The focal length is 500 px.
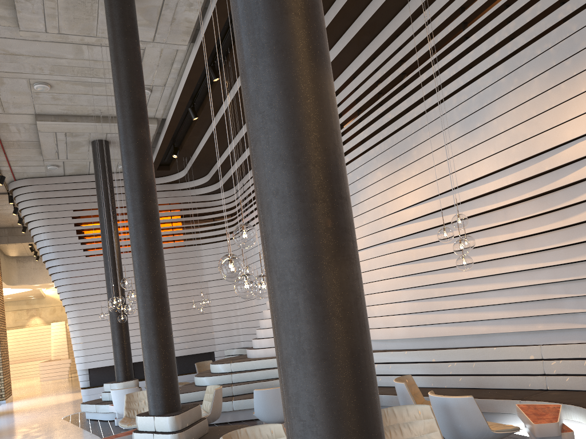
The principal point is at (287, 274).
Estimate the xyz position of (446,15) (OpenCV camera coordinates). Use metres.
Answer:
(1.88, -3.05, 5.95)

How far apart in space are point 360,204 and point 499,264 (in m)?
2.56

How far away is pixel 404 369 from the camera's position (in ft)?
24.1

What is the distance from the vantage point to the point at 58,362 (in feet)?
80.2

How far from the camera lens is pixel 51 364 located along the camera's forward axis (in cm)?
2448

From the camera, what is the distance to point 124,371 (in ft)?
35.1

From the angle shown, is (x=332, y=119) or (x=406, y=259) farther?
(x=406, y=259)

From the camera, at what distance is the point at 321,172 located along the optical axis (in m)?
1.86

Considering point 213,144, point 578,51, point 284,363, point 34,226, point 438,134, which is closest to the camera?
point 284,363

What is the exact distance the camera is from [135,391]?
876 centimetres

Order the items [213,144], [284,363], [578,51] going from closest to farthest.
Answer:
1. [284,363]
2. [578,51]
3. [213,144]

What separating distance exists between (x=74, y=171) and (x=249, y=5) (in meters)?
12.8

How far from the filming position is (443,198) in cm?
622

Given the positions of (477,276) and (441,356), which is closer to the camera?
(477,276)

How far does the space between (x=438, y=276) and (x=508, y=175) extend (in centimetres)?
180

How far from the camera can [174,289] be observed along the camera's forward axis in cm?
1411

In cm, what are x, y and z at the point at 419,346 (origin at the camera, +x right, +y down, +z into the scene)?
(192, 106, 733)

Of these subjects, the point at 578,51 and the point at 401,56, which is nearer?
the point at 578,51

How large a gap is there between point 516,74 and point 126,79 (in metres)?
4.37

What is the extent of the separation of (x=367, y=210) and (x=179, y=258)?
7713mm

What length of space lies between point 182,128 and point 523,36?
7928mm

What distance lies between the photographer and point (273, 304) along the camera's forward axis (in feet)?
6.29

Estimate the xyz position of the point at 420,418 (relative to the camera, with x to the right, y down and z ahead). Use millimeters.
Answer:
(1113, 1205, 4215)
